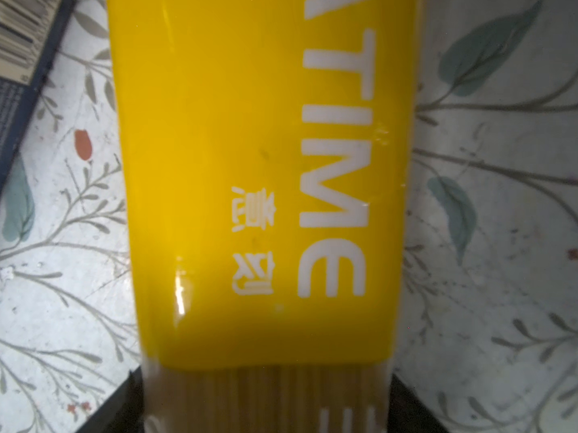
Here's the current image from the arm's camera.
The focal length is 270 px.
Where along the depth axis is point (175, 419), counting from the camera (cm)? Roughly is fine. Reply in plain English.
From the viewpoint of this photo, point (175, 419) is 6 cm away.
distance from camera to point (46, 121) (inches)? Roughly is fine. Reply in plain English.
From the lens, point (46, 121) is about 3 in away.
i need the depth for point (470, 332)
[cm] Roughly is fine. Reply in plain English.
In this image, the depth of point (470, 332) is roughly 10 cm.
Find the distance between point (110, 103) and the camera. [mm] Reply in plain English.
From the lens, point (110, 103) is about 84 mm away.
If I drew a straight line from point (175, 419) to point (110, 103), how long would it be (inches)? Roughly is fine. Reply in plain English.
A string stretched from point (175, 419) to point (110, 103) would measure 4 in.
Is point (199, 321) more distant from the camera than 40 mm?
Yes.
